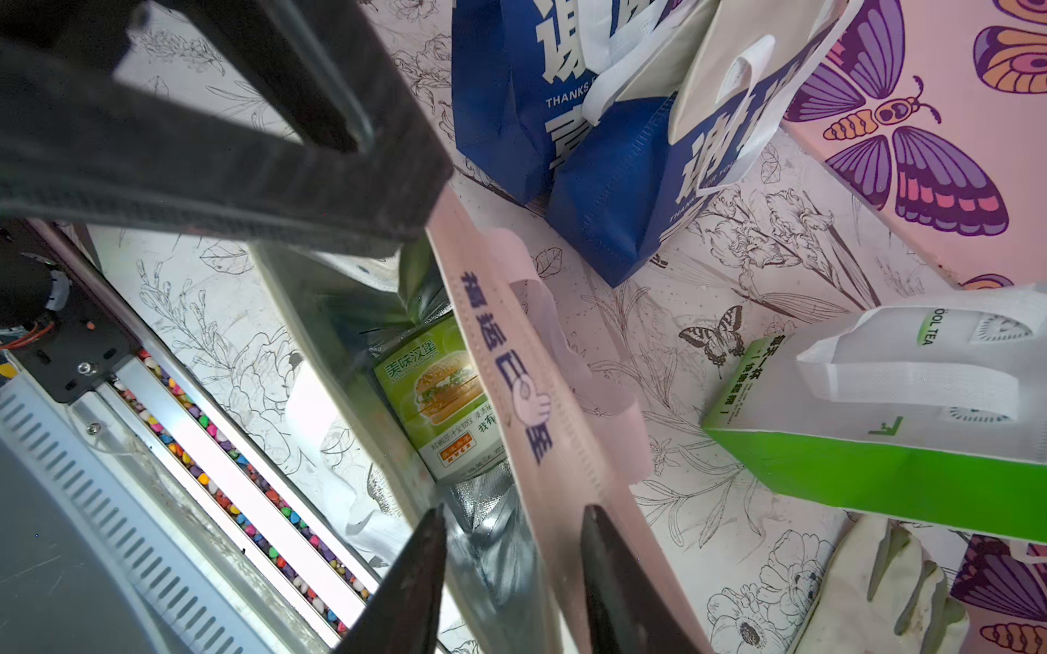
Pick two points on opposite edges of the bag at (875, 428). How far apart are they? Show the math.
Physical span ≈ 14.8 cm
Edges: (875, 309), (875, 512)
Apparent span = 512 - 309 = 203 px
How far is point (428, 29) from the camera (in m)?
0.47
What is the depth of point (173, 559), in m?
0.32
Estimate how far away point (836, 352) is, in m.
0.28
